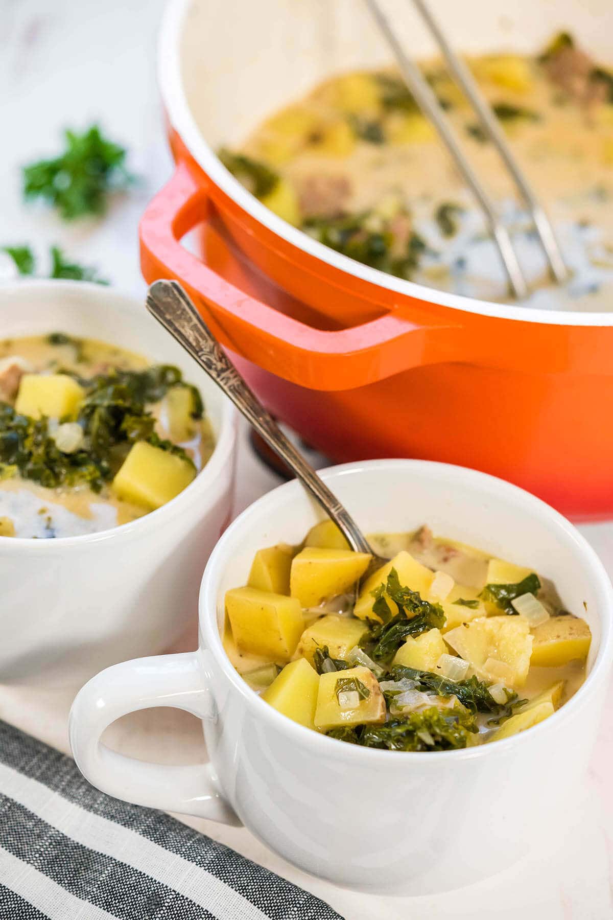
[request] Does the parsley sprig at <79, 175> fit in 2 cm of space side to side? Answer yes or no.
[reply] No.
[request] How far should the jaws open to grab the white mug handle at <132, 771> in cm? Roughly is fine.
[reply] That'd be about 4 cm.
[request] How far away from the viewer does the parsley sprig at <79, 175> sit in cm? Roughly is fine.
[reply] Approximately 66 cm.
